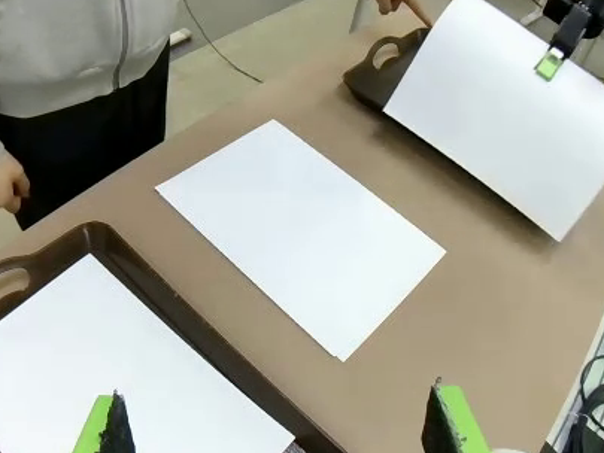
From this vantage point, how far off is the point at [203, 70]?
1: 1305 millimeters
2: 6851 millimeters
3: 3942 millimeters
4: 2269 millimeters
4: 2269 millimeters

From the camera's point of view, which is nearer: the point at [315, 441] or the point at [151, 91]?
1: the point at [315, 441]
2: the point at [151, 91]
1: the point at [315, 441]

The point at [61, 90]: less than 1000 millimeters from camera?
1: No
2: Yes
2: Yes

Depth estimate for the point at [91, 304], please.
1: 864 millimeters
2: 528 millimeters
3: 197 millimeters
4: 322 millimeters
2: 528 millimeters

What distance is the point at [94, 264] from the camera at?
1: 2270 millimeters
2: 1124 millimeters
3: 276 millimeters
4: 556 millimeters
4: 556 millimeters

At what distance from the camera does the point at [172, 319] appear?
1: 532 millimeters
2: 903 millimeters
1: 532 millimeters

